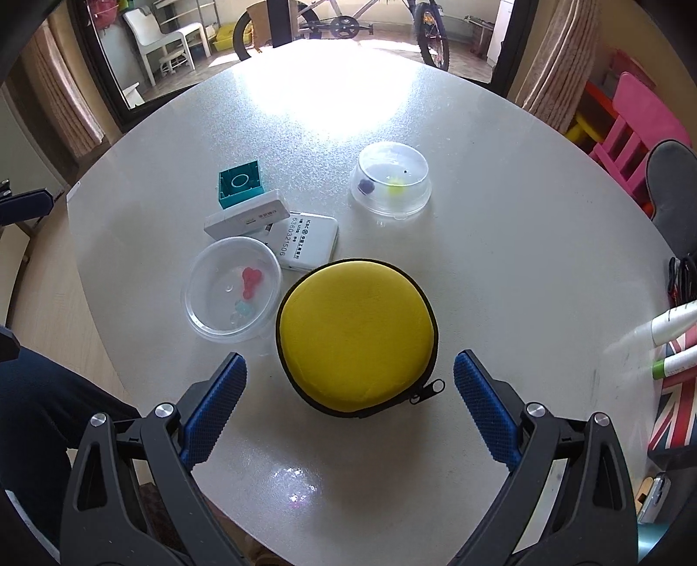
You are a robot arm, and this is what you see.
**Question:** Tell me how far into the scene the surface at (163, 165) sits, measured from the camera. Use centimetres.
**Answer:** 21.6 centimetres

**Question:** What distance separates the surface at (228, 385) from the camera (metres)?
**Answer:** 0.093 metres

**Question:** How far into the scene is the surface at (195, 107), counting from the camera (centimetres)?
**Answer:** 26.9 centimetres

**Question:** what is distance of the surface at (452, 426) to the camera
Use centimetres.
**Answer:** 12.4 centimetres

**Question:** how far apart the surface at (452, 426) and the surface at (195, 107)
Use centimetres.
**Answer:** 44.4 centimetres

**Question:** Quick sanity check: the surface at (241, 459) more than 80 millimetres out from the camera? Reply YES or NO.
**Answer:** YES

